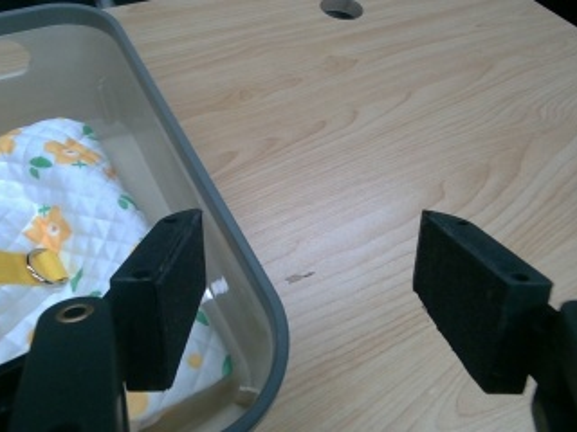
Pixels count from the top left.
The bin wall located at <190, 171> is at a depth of 18.5 cm.
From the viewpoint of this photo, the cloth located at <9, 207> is 21.6 cm away.
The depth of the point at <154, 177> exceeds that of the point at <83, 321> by 20.9 cm.
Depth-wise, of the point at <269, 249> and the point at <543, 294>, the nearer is the point at <543, 294>.
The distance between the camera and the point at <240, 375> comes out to 20.7 cm.
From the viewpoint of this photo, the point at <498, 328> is 7.2 cm away.
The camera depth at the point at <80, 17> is 23.9 cm.
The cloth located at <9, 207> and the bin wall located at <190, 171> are 11.8 cm apart.
